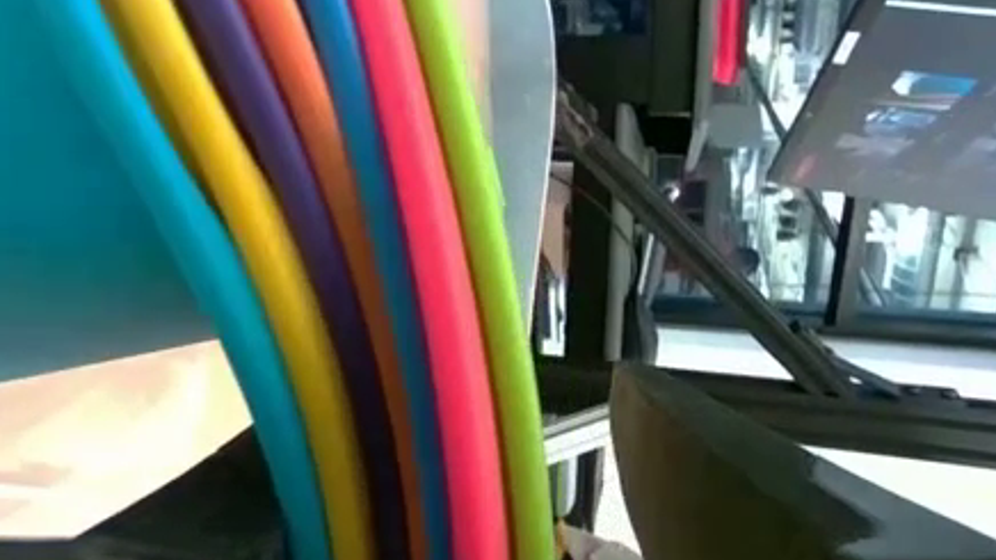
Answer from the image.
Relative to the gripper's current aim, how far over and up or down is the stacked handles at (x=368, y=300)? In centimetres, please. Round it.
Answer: left: 1 cm, up: 3 cm
